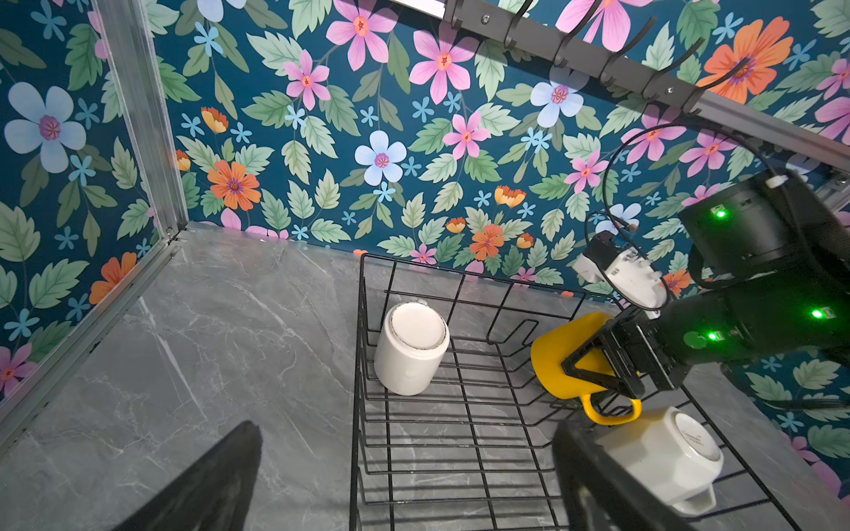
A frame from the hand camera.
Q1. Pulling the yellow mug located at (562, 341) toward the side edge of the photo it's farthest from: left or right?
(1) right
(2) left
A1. 2

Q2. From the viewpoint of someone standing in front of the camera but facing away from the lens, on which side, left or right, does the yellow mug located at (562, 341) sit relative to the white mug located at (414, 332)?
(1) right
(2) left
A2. 1

